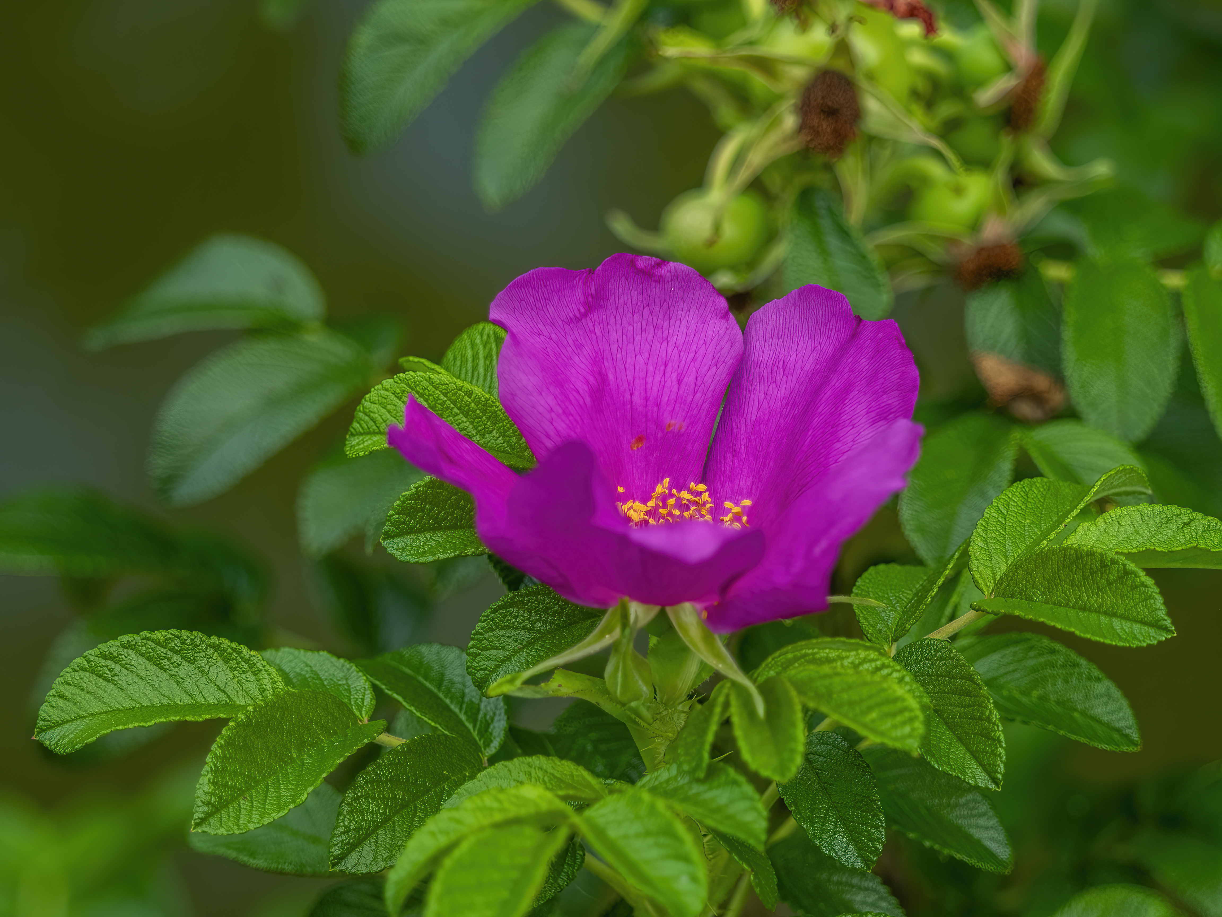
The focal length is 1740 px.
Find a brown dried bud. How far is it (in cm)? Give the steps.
Pixel: (829, 114)
Opposite edges: (825, 154), (832, 70)
Apparent span = √((832 - 825)² + (154 - 70)²) = 84 px
Actual span ≈ 1.5 cm
Distance = focal length · actual span / apparent span = 1740 · 1.5 / 84 = 31.1 cm
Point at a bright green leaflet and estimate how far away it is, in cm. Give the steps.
Pixel: (152, 685)
Opposite edges: (39, 709), (266, 663)
Apparent span = √((266 - 39)² + (709 - 663)²) = 232 px
Actual span ≈ 3.3 cm
Distance = focal length · actual span / apparent span = 1740 · 3.3 / 232 = 24.8 cm
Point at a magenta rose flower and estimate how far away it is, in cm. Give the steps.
Pixel: (670, 438)
Opposite edges: (391, 434), (915, 445)
Apparent span = √((915 - 391)² + (445 - 434)²) = 524 px
Actual span ≈ 7.4 cm
Distance = focal length · actual span / apparent span = 1740 · 7.4 / 524 = 24.6 cm
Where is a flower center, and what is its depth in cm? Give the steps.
Pixel: (681, 506)
Opposite edges: (616, 504), (746, 509)
Apparent span = √((746 - 616)² + (509 - 504)²) = 130 px
Actual span ≈ 1.9 cm
Distance = focal length · actual span / apparent span = 1740 · 1.9 / 130 = 25.4 cm
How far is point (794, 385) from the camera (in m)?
0.248
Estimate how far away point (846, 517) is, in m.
0.216
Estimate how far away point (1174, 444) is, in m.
0.337
